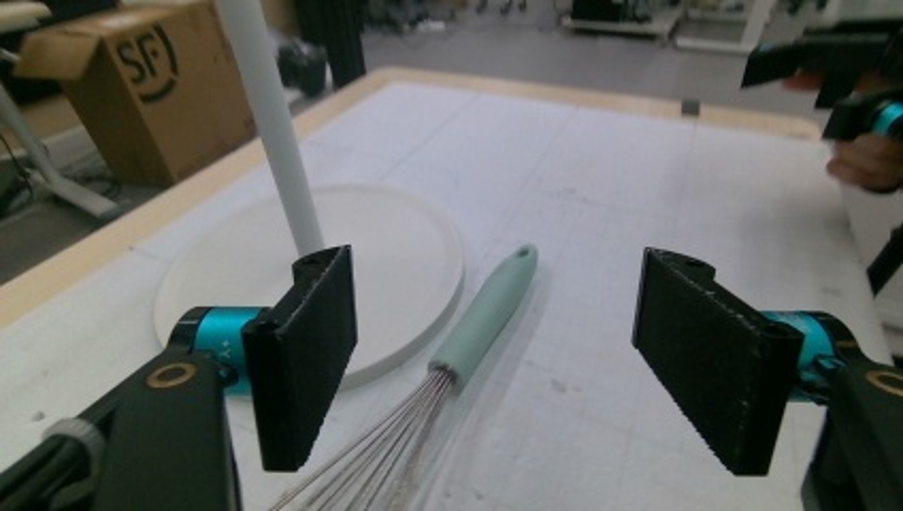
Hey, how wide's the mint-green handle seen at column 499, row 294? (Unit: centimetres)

2.2 cm

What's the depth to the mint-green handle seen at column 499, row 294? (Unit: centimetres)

27.8 cm

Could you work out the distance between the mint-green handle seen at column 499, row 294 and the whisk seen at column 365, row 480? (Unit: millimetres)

124 mm

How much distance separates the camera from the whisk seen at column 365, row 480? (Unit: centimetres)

21.7 cm

